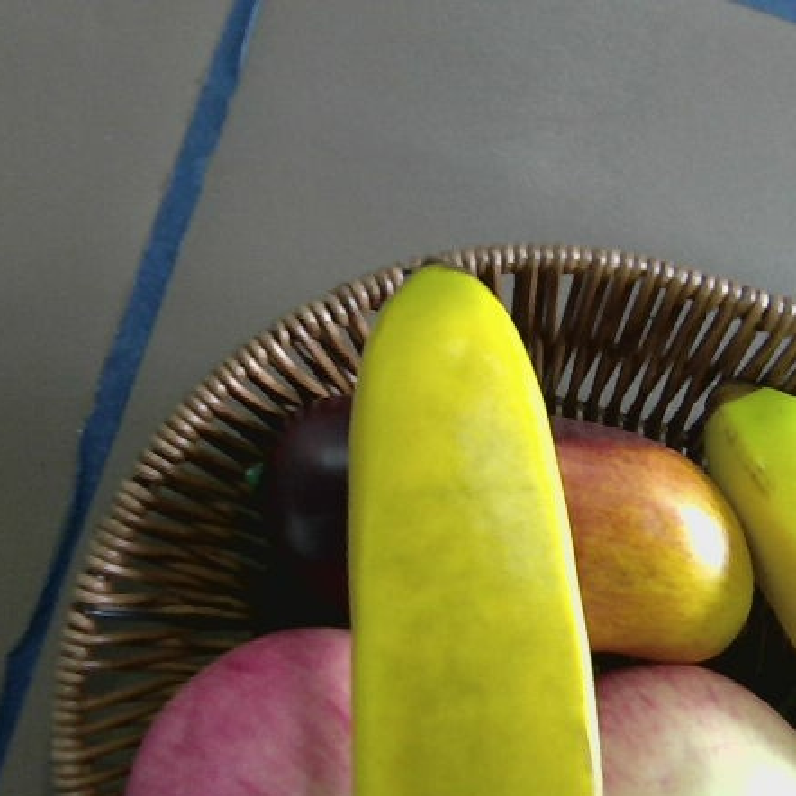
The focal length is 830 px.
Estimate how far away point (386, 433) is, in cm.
12.6
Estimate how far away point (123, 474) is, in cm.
24.3
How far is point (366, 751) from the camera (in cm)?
11.2
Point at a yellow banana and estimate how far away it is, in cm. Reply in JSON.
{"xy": [474, 710], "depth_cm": 10.7}
